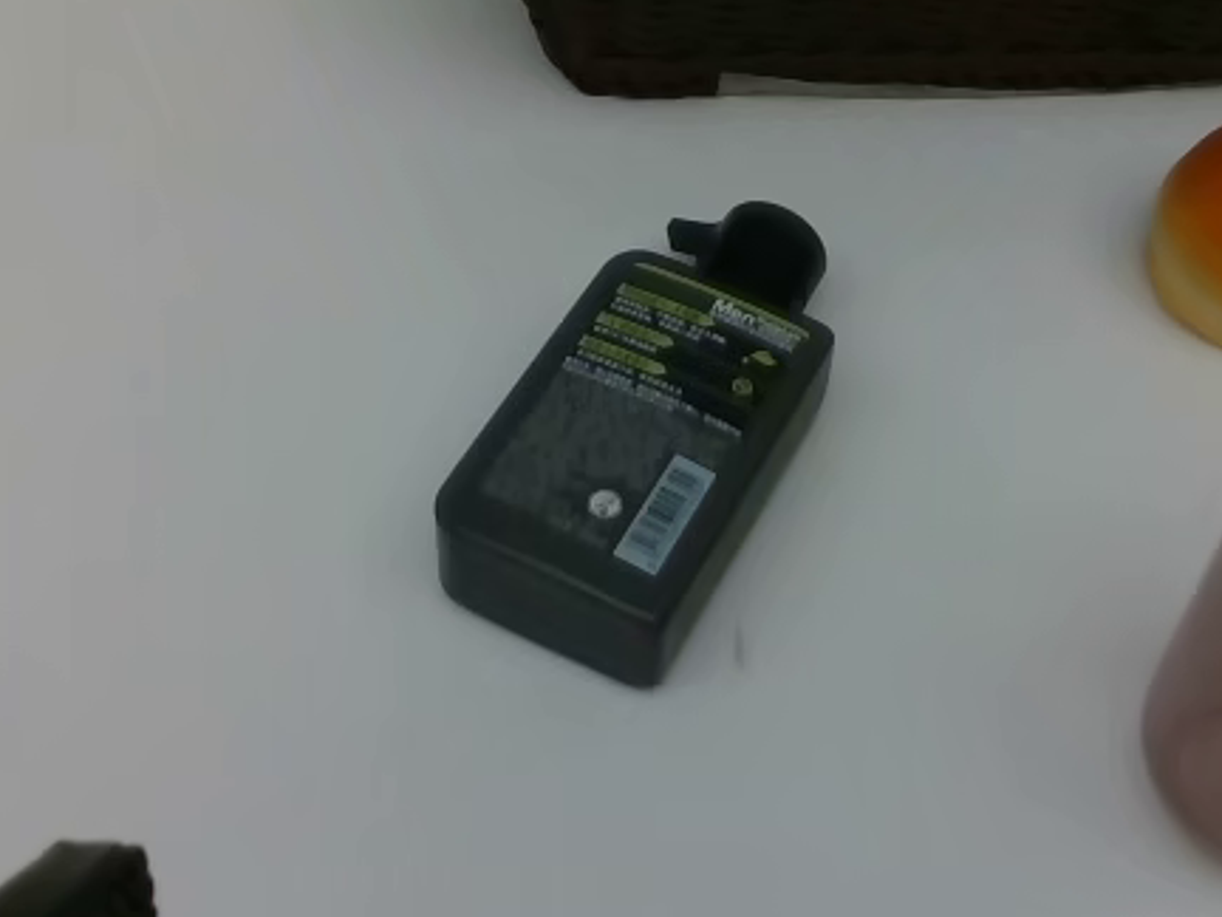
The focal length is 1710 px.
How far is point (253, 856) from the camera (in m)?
0.381
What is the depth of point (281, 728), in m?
0.399
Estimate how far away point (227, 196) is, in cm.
49.6
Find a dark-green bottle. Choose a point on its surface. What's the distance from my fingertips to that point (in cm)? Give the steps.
Where the fingertips would meet: at (715, 890), depth ≈ 12.4 cm
Dark-green bottle: at (643, 442), depth ≈ 40.9 cm
Forward = object depth - fingertip depth = 40.9 - 12.4 = 28.5 cm
Right of the fingertips ≈ -0.9 cm
Down from the fingertips ≈ -3.7 cm
Distance = sqrt(forward^2 + right^2 + down^2) = sqrt(28.5^2 + (-0.9)^2 + (-3.7)^2) = 28.8 cm
